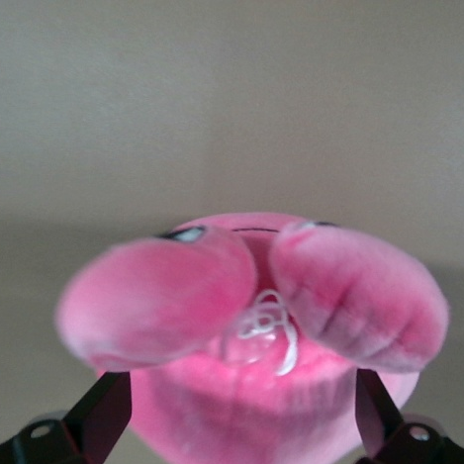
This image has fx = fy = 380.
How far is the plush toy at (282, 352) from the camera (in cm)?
20.4
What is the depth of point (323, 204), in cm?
27.1
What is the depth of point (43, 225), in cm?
27.8
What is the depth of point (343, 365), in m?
0.196
